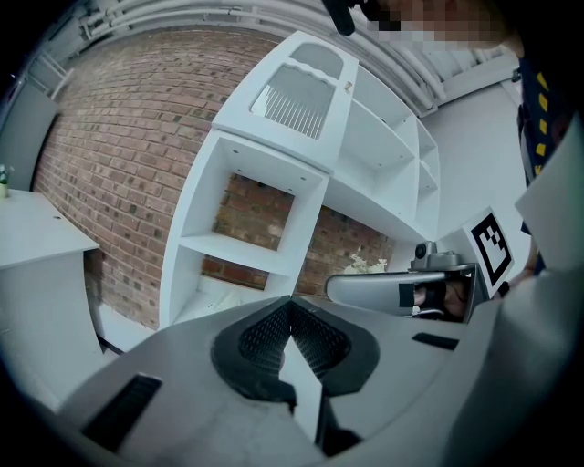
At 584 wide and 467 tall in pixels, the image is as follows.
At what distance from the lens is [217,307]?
41.0cm

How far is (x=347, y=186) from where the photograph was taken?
0.341 metres

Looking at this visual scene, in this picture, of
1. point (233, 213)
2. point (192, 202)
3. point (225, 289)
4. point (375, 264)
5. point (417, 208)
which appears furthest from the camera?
point (375, 264)

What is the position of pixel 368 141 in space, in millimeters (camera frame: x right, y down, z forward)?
(329, -392, 491)

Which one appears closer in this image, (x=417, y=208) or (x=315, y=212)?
(x=315, y=212)

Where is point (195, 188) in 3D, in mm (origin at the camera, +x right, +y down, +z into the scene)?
(-194, -88, 238)

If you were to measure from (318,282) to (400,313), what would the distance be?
0.646m

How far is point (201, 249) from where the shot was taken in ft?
0.822

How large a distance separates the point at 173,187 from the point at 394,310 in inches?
28.74

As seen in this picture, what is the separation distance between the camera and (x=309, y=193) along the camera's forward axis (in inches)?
14.39

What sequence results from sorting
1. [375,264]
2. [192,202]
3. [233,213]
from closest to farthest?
1. [192,202]
2. [233,213]
3. [375,264]

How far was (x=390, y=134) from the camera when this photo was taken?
0.399 metres

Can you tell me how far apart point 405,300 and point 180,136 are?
2.742 feet

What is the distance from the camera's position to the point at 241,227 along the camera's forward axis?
0.559m

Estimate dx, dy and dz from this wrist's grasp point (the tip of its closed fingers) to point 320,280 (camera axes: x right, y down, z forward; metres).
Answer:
(0.142, 0.202, 0.586)

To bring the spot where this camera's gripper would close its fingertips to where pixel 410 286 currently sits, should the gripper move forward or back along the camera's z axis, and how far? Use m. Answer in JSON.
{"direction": "back", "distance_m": 0.030}

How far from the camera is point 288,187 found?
1.475 feet

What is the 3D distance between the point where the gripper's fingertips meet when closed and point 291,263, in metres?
0.214

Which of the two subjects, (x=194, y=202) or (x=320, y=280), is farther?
(x=320, y=280)

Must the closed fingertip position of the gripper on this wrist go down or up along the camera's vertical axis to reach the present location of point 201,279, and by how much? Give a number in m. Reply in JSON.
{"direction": "down", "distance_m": 0.126}

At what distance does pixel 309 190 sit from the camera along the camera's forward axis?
1.227 feet

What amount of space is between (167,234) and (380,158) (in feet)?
3.365

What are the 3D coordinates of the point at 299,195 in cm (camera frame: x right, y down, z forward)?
(2.5, -12.3, 45.4)

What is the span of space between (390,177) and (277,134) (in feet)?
1.943

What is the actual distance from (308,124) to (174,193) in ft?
1.865

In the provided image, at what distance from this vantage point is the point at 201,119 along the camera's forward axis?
0.455 meters
